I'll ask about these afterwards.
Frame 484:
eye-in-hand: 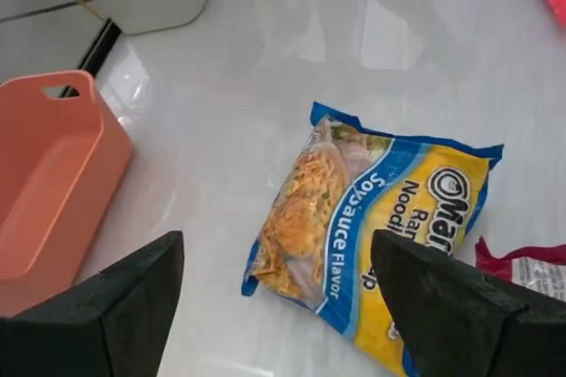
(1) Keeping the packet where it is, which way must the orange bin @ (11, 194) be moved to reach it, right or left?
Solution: Right
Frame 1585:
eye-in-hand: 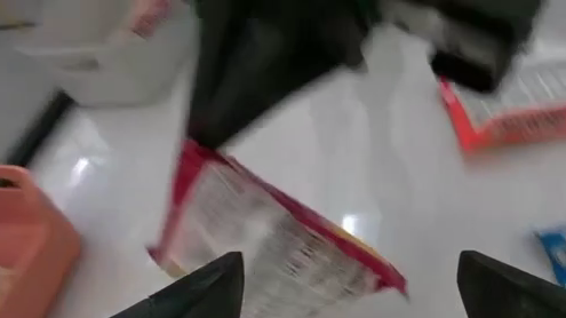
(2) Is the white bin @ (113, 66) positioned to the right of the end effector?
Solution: No
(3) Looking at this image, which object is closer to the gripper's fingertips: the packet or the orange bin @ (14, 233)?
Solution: The packet
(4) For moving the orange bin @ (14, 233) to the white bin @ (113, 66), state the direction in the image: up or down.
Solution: Up
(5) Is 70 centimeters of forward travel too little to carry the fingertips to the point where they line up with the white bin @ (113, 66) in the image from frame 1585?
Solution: No
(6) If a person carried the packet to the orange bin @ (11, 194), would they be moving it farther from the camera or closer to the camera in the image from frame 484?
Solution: Farther
